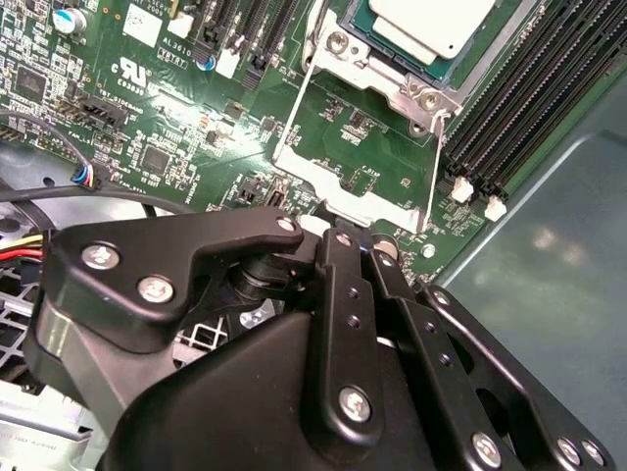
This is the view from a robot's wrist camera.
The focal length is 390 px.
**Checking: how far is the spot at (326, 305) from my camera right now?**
0.088 meters.

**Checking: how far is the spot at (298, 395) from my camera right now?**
0.069 meters.

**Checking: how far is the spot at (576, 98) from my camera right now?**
0.168 meters.

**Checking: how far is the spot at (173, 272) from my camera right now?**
0.077 meters.

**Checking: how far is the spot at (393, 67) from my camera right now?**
0.159 meters.

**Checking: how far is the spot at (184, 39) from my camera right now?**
0.158 meters.

